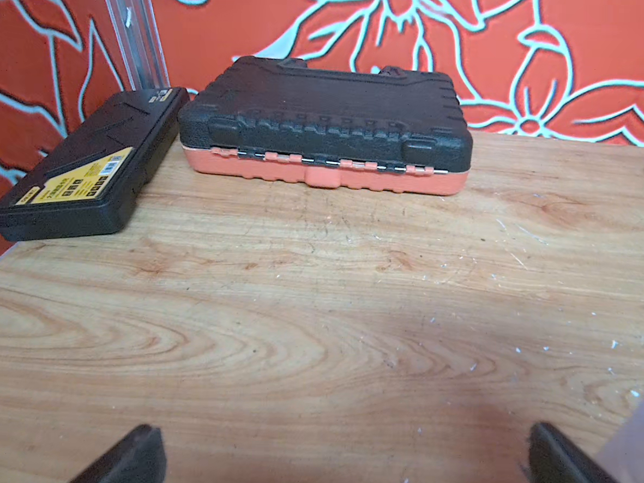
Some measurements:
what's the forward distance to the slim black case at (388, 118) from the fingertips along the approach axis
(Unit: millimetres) roughly 280 mm
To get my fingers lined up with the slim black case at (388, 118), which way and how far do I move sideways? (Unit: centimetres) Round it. right by 4 cm
